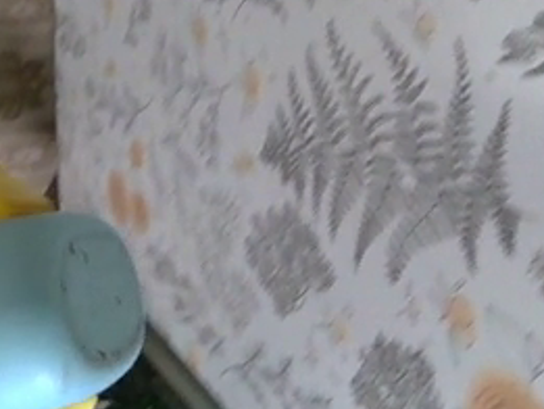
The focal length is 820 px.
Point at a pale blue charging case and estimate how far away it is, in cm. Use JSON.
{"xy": [36, 305], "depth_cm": 15.4}
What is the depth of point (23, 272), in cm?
15.7
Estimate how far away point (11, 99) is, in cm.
76.5
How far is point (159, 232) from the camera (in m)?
0.524
